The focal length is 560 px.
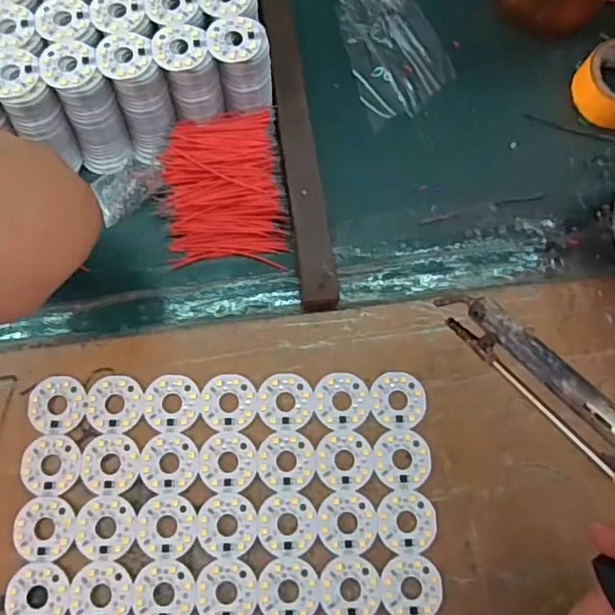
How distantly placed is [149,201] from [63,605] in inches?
8.69

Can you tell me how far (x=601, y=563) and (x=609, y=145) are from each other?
256 millimetres

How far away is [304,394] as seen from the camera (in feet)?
1.007

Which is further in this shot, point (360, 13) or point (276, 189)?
point (360, 13)

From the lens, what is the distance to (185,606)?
0.277 meters

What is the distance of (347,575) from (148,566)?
100mm

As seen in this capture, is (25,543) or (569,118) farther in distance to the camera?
(569,118)

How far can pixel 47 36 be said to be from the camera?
0.982 feet

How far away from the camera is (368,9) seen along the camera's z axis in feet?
1.242

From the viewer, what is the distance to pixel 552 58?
384 millimetres

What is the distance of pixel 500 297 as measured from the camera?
333 millimetres

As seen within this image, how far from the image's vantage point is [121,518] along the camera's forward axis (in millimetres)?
285

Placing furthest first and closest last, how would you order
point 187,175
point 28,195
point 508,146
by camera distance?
point 508,146
point 187,175
point 28,195

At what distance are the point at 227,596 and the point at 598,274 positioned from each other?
27.5 cm

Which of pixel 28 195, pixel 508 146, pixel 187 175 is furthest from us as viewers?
pixel 508 146

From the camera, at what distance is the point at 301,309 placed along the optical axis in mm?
325

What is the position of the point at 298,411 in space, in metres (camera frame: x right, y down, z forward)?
(-0.005, 0.056, 0.304)

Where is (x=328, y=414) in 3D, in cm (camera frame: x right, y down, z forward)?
(1.1, 5.8, 30.5)

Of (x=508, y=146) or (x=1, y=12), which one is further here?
(x=508, y=146)

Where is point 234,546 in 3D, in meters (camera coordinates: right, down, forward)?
(-0.037, 0.121, 0.286)

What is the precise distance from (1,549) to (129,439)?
0.080 m

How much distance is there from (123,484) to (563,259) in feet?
0.935

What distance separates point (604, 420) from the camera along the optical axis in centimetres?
22.2
